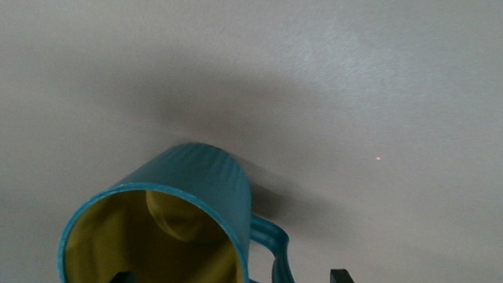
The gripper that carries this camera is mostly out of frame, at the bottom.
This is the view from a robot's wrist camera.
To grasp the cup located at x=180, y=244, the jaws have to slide left.
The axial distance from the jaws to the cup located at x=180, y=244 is 2.4 in.
